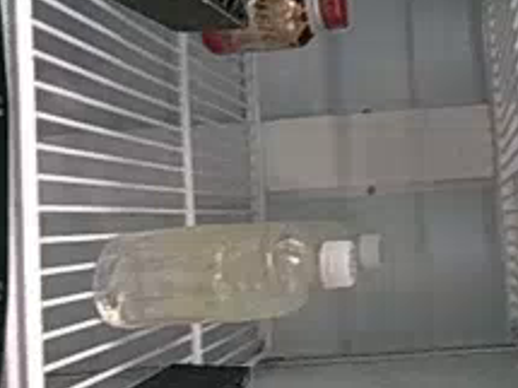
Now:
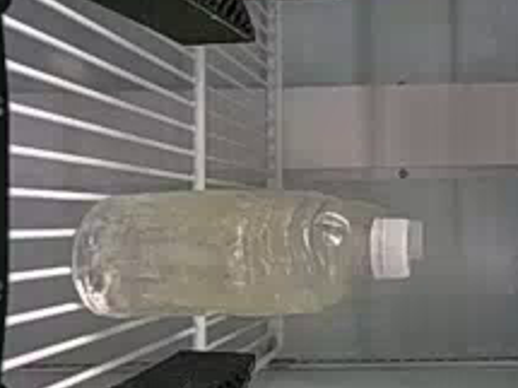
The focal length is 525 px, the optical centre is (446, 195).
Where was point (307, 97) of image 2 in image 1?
[283, 128]
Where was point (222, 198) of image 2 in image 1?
[205, 233]
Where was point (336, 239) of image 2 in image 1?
[294, 259]
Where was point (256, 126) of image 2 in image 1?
[240, 156]
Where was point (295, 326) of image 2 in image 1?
[282, 328]
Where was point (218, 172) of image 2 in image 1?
[208, 197]
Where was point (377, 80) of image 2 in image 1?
[345, 107]
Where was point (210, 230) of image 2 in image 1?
[197, 257]
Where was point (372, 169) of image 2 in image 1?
[343, 188]
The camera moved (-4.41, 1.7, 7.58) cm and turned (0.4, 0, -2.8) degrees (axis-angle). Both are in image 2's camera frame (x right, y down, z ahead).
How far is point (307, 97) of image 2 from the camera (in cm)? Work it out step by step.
In image 1: (283, 128)
Lens distortion: small
Corrected for the turn = (283, 128) rotated by (-0.4, 0, 2.8) degrees = (287, 124)
Disparity in y = 124 - 97 = 27 px
Pixels from centre = 124 - 195 = -71 px
Depth = (focal length * move down - pixels from centre * move ahead) / disparity = (525 * 1.7 - (-71) * 7.58) / 27 = (892.5 - (-538.18)) / 27 = 1430.68 / 27 = 53.0 cm
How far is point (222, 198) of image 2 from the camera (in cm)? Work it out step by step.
In image 1: (205, 233)
Lens distortion: small
Corrected for the turn = (205, 233) rotated by (-0.4, 0, 2.8) degrees = (203, 225)
Disparity in y = 225 - 198 = 27 px
Pixels from centre = 225 - 195 = 30 px
Depth = (focal length * move down - pixels from centre * move ahead) / disparity = (525 * 1.7 - 30 * 7.58) / 27 = (892.5 - 227.4) / 27 = 665.1 / 27 = 24.6 cm
